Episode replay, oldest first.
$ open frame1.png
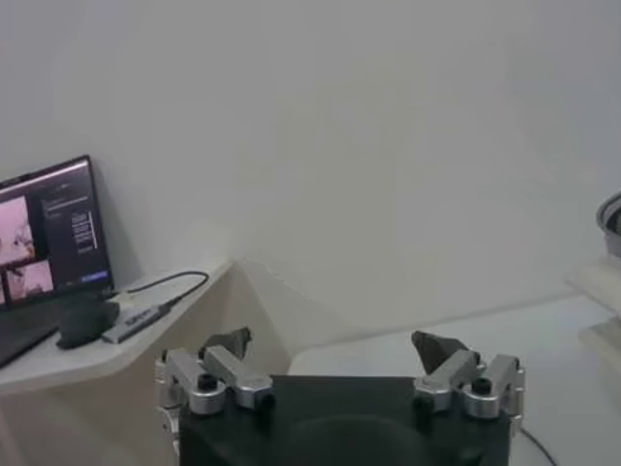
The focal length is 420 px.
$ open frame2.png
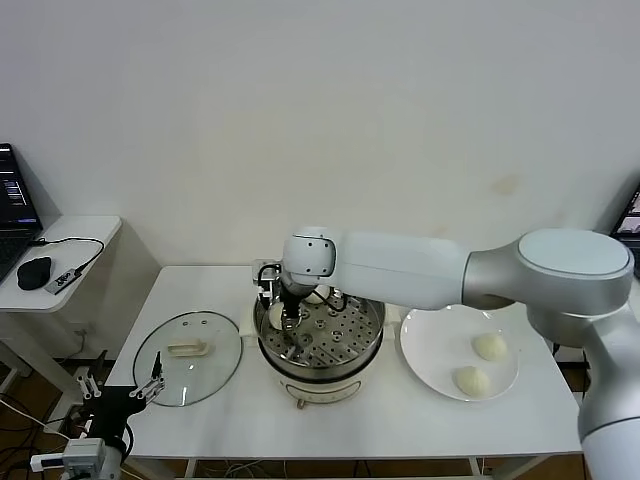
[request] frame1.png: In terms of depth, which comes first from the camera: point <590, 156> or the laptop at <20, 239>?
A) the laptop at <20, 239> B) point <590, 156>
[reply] B
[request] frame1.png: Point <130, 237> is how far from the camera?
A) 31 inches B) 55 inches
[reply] A
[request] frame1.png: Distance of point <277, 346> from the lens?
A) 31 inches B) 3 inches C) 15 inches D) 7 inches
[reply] A
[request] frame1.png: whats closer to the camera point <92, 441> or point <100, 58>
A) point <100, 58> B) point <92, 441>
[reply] A
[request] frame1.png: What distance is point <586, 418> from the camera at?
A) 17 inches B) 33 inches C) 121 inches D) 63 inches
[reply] A
